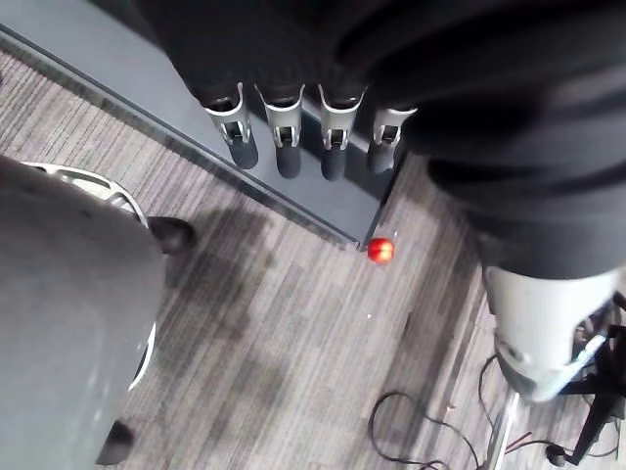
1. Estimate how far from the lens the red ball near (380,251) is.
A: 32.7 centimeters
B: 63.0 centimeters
B: 63.0 centimeters
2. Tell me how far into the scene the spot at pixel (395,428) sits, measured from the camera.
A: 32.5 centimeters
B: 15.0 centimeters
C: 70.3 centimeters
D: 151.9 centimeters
C: 70.3 centimeters
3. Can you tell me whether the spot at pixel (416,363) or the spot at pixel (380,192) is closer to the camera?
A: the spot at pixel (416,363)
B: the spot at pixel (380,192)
B: the spot at pixel (380,192)
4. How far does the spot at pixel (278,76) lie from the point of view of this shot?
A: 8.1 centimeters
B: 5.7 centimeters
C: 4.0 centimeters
A: 8.1 centimeters
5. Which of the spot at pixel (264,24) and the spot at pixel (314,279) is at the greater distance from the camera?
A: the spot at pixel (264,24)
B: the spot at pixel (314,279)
B: the spot at pixel (314,279)
